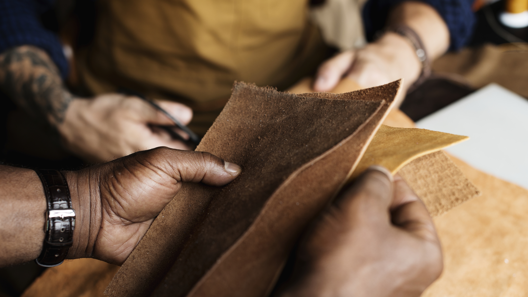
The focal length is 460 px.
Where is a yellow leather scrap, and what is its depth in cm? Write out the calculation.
Position in the image: (402, 147)
Endpoints: (351, 174), (467, 136)
Size in the image = √((467 − 351)² + (174 − 136)²) = 122 px
Physical size ≈ 7.8 cm
Distance = focal length × physical size / size in the image = 460 × 7.8 / 122 = 29.4 cm
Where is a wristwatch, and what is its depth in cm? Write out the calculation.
Position in the image: (56, 218)
Endpoints: (56, 170), (56, 265)
Size in the image = 265 − 170 = 95 px
Physical size ≈ 7.0 cm
Distance = focal length × physical size / size in the image = 460 × 7.0 / 95 = 33.9 cm
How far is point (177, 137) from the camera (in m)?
0.500
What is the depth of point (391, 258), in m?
0.249
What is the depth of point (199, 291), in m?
0.263
